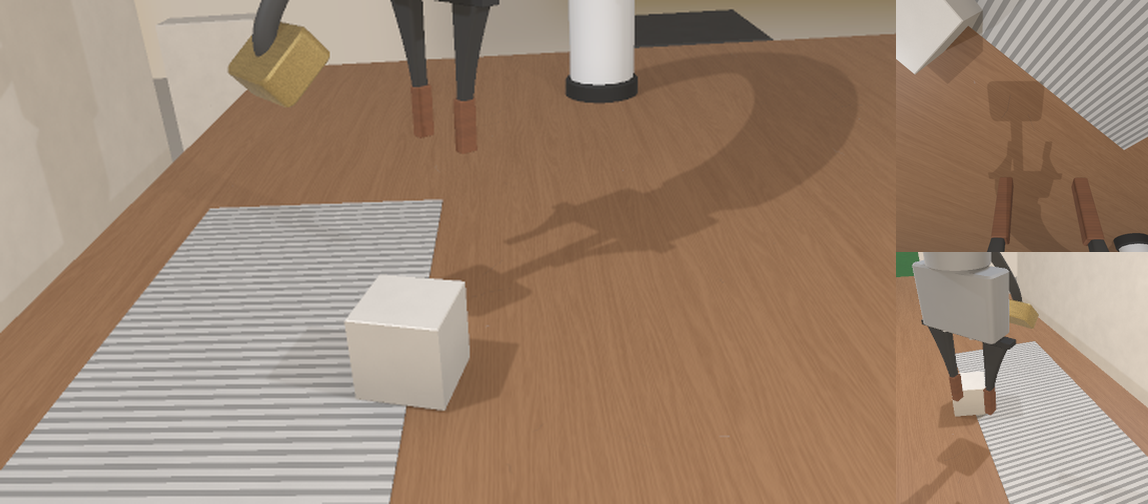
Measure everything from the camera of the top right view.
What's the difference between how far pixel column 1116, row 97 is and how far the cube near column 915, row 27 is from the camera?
0.087 m

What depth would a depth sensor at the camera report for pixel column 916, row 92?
0.206 m

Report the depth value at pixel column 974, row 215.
0.410 m

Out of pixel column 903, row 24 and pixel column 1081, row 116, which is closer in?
pixel column 903, row 24

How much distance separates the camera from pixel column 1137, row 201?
0.343 m

